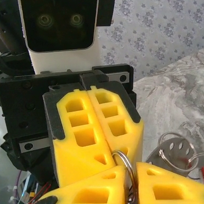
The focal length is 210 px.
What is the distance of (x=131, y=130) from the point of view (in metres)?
0.113

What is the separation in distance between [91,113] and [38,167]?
37.6 centimetres

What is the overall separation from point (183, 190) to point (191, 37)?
0.756m

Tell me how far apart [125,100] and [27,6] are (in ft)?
0.252

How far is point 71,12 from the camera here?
4.93 inches

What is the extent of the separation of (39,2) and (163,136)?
36.6 centimetres

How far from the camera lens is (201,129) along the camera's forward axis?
15.57 inches

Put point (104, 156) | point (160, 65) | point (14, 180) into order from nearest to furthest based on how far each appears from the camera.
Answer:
point (104, 156) < point (14, 180) < point (160, 65)

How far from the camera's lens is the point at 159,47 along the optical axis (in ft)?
2.346

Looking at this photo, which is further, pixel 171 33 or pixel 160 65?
pixel 160 65

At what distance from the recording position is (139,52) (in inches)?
28.20

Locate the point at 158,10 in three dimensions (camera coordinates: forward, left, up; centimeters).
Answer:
(66.1, -18.7, 30.5)

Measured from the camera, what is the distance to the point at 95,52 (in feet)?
0.515

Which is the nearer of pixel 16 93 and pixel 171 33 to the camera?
pixel 16 93

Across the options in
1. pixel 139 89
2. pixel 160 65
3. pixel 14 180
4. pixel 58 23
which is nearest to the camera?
pixel 58 23

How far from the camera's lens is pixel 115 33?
2.229 ft

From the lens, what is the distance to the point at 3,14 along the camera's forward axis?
192 mm

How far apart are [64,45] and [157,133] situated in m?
0.357

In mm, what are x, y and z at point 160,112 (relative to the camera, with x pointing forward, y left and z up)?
(503, -147, -26)

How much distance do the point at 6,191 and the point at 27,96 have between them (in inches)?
19.43

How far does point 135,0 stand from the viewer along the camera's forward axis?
2.098ft

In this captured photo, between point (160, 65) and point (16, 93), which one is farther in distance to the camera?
point (160, 65)

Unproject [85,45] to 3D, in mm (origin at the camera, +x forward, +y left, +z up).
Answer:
(146, 11, 40)
